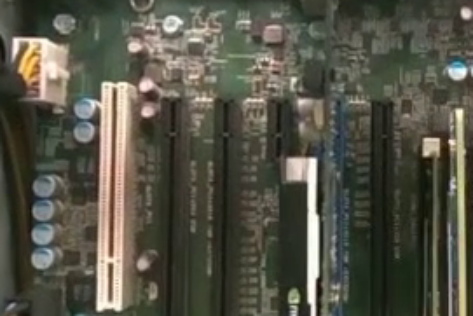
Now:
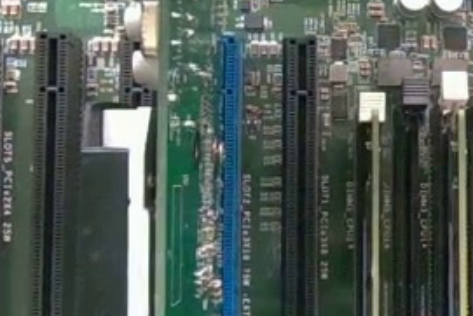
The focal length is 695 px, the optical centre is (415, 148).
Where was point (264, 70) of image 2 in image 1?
[357, 120]
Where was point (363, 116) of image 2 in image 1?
[425, 153]
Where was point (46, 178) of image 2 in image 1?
[221, 192]
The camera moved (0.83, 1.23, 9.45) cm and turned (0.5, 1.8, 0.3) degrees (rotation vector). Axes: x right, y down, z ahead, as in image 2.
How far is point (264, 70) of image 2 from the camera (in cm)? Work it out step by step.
In image 1: (357, 120)
Lens distortion: small
With the camera's turn undone = (357, 120) rotated by (-0.5, -1.8, -0.3) degrees = (335, 126)
Disparity in x = 335 - 264 = 71 px
Pixels from centre = 335 - 415 = -80 px
Depth = (focal length * move right - pixels from centre * move ahead) / disparity = (695 * 0.83 - (-80) * 9.45) / 71 = (576.85 - (-756)) / 71 = 1332.85 / 71 = 18.8 cm
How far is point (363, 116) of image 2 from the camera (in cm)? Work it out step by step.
In image 1: (425, 153)
Lens distortion: small
With the camera's turn undone = (425, 153) rotated by (-0.5, -1.8, -0.3) degrees = (403, 159)
Disparity in y = 159 - 116 = 43 px
Pixels from centre = 159 - 148 = 11 px
Depth = (focal length * move down - pixels from centre * move ahead) / disparity = (695 * 1.23 - 11 * 9.45) / 43 = (854.85 - 103.95) / 43 = 750.9 / 43 = 17.5 cm
